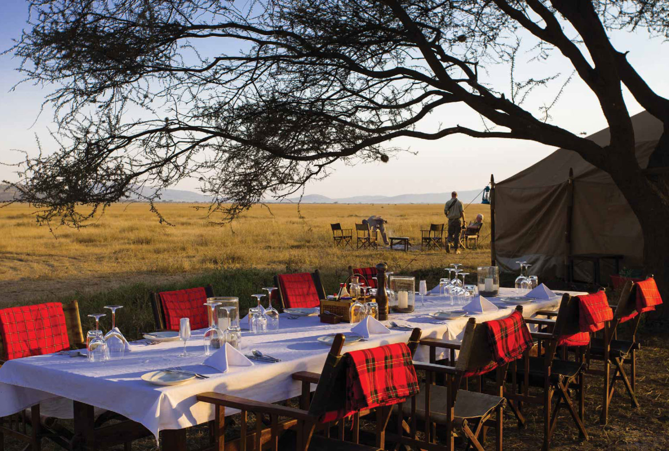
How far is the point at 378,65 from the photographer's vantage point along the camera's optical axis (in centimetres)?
856

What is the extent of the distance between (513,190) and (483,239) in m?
11.0

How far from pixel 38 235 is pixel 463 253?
19.8 m

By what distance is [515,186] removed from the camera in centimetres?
1407

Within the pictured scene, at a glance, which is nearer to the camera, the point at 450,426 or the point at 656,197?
the point at 450,426

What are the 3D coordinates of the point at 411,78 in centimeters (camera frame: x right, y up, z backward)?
(102, 196, -859)

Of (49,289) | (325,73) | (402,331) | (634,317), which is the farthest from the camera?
(49,289)

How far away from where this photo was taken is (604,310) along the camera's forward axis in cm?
471

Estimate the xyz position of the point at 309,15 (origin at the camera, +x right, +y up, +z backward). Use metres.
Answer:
(-0.30, 2.54, -7.79)

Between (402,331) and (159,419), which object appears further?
(402,331)

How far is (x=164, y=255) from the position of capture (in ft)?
65.7

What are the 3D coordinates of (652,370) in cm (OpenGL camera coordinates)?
(327, -149, -664)

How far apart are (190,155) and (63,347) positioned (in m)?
2.97

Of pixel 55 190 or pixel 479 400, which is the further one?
pixel 55 190

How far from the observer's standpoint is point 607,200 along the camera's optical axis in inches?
473

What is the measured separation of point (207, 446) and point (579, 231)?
1062 cm

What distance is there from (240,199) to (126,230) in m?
26.7

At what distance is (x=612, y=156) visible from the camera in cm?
839

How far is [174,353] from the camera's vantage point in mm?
3631

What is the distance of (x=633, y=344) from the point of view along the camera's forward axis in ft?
18.5

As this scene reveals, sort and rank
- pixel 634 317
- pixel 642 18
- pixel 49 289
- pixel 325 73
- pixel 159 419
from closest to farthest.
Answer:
pixel 159 419 → pixel 634 317 → pixel 325 73 → pixel 642 18 → pixel 49 289

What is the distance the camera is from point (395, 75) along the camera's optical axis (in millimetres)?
8391

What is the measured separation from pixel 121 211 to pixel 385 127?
250 feet
